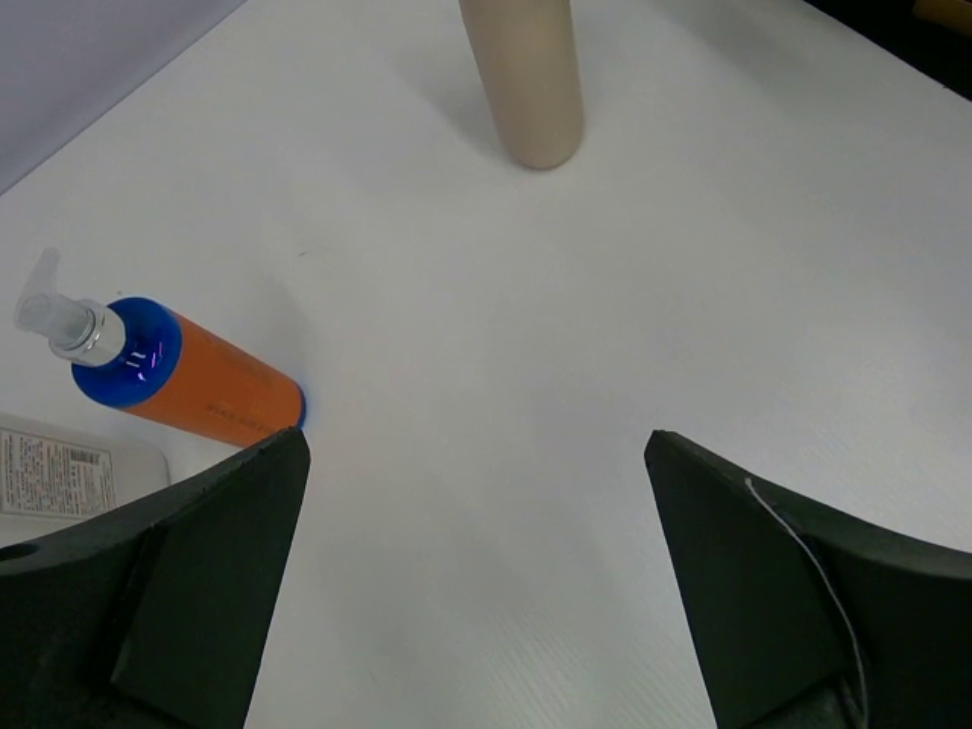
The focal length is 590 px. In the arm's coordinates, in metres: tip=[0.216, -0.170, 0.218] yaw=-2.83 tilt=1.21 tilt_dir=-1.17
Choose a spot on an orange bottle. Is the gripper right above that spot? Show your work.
Orange bottle: pixel (175, 383)
Spot straight below the gripper: (563, 522)
Offset right in the picture ≈ -0.175 m
Offset up in the picture ≈ 0.055 m
Picture right, in the arm's axes = (cos(yaw), sin(yaw)) = (cos(-2.83), sin(-2.83)) = (-0.952, -0.307)
Picture up, in the arm's axes = (-sin(yaw), cos(yaw)) = (0.307, -0.952)
Move = offset right · picture right + offset up · picture up = -0.175 · (-0.952, -0.307) + 0.055 · (0.307, -0.952) = (0.183, 0.001) m
New position = tip + move = (0.216, -0.170) + (0.183, 0.001) = (0.399, -0.169) m
Distance to move = √(0.183² + 0.001²) = 0.183 m
Lined up (within 0.02 m)? 0.183 ≥ 0.02, so no
